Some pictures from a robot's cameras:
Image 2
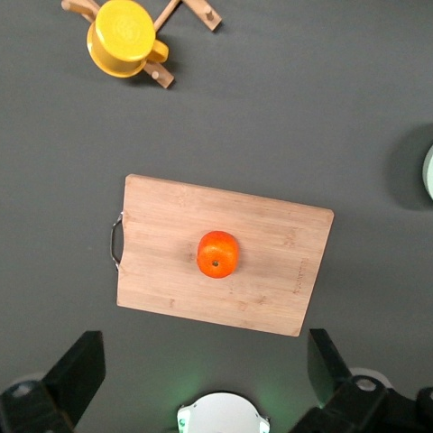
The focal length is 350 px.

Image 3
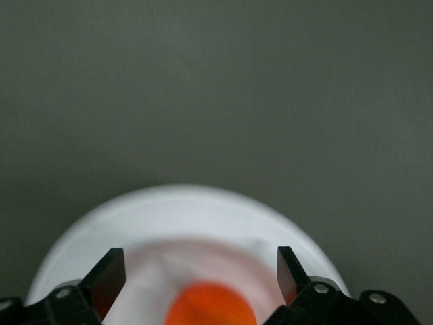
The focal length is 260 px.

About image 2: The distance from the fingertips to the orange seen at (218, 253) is 34.6 cm.
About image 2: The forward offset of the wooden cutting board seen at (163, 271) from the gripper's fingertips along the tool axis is 42.4 cm.
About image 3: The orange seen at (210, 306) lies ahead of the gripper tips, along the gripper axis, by 2.0 cm.
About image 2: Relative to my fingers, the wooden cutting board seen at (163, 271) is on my left.
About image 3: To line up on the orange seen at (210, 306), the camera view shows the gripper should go down.
